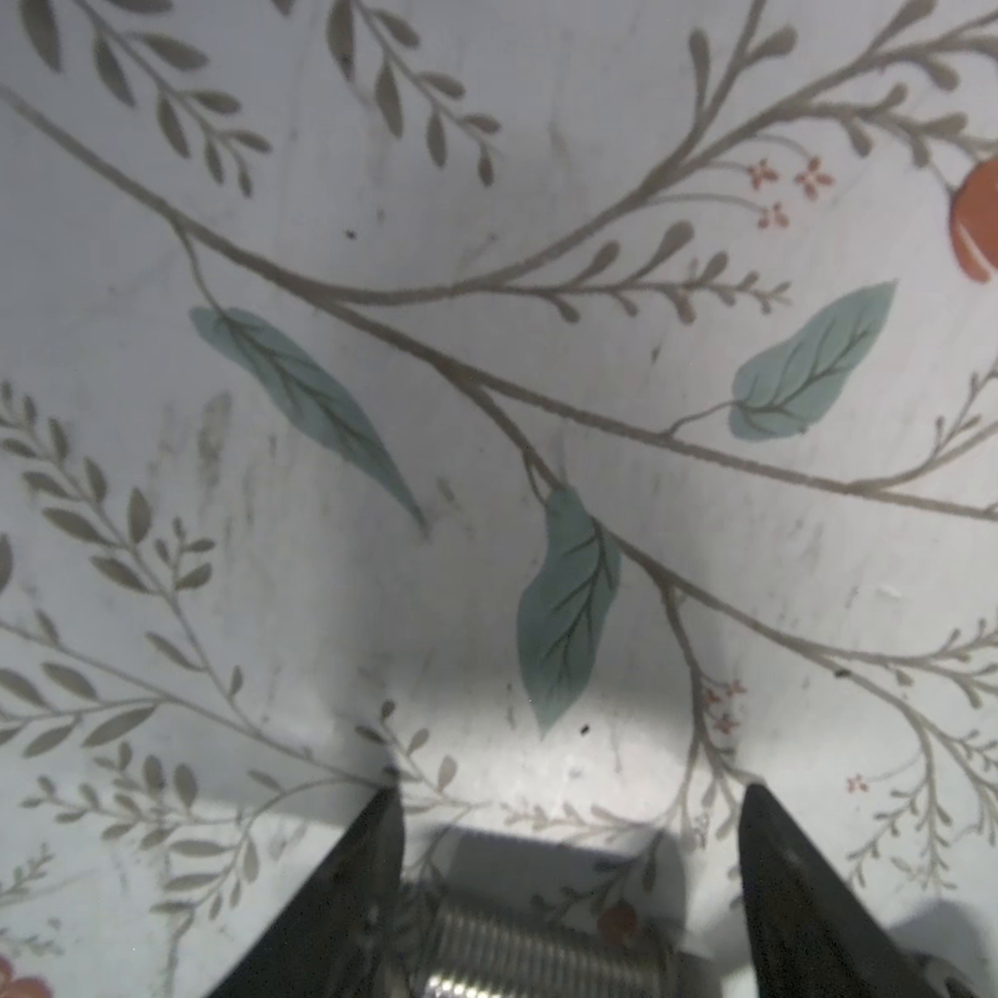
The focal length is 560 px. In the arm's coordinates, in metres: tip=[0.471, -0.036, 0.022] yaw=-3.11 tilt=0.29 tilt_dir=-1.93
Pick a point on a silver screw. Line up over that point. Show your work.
Silver screw: pixel (531, 951)
Spot straight below the gripper: (561, 796)
Offset right in the image ≈ -0.006 m
Offset up in the image ≈ -0.027 m
Image right, in the arm's axes = (cos(yaw), sin(yaw)) = (cos(-3.11), sin(-3.11)) = (-1.000, -0.032)
Image up, in the arm's axes = (-sin(yaw), cos(yaw)) = (0.032, -1.000)
Move = offset right · image right + offset up · image up = -0.006 · (-1.000, -0.032) + (-0.027) · (0.032, -1.000) = (0.005, 0.027) m
Goal = tip + move = (0.471, -0.036) + (0.005, 0.027) = (0.476, -0.009) m
Length of the move = √(0.005² + 0.027²) = 0.027 m
Lined up before moving (within 0.02 m)? 0.027 ≥ 0.02, so no
